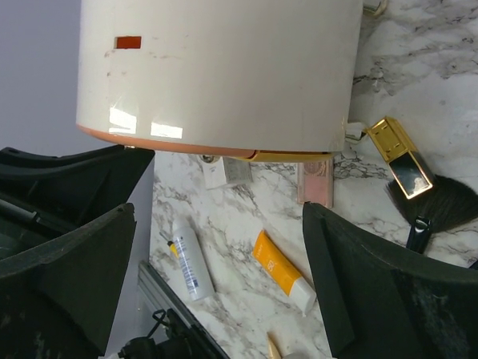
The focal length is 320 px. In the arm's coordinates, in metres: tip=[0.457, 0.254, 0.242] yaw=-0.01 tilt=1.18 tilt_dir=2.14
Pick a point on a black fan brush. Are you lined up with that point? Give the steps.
Black fan brush: at (451, 204)
Spot straight below the gripper: (408, 191)
Gap right in the picture: about 0.026 m
Gap up in the picture: about -0.011 m
Picture right, in the arm's axes = (cos(yaw), sin(yaw)) = (cos(-0.01), sin(-0.01)) = (1.000, -0.010)
Picture up, in the arm's axes = (-sin(yaw), cos(yaw)) = (0.010, 1.000)
Move = gap right * picture right + gap up * picture up = 0.026 * (1.000, -0.010) + (-0.011) * (0.010, 1.000) = (0.026, -0.011) m
New position = tip + move = (0.457, 0.254) + (0.026, -0.011) = (0.483, 0.243) m
Distance to move = sqrt(0.026^2 + (-0.011)^2) = 0.028 m
Lined up (within 0.02 m)? 0.028 >= 0.02, so no
